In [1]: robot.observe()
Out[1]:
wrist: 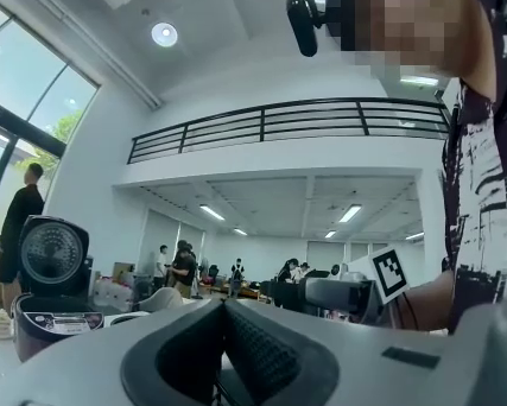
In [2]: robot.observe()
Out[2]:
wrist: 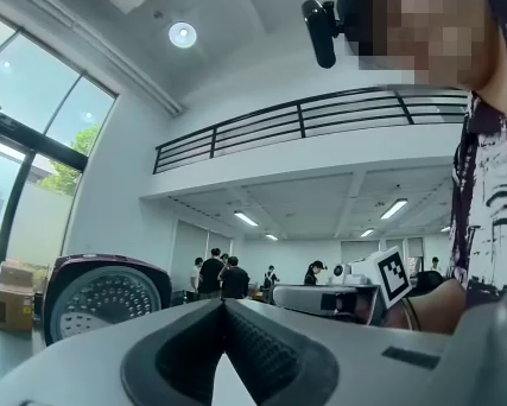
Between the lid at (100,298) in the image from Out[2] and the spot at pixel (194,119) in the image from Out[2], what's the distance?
The distance is about 4.20 m.
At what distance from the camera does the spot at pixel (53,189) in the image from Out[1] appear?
1.93 m, roughly.
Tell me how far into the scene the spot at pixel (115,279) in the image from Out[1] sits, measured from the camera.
Maybe 3.01 m.
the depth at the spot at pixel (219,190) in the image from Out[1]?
The spot at pixel (219,190) in the image from Out[1] sits about 3.81 m away.
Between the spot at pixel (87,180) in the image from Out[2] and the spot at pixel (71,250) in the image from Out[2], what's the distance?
They're about 1.23 m apart.
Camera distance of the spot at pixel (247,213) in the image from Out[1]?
The camera is 5.01 m from the spot at pixel (247,213) in the image from Out[1].
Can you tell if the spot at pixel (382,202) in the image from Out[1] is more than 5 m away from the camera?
No.
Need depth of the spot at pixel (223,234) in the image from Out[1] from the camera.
7.19 m, roughly.
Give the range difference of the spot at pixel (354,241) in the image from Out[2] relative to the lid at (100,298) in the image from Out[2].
About 5.80 m further away.
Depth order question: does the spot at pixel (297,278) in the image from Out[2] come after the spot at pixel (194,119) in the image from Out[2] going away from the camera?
Yes.
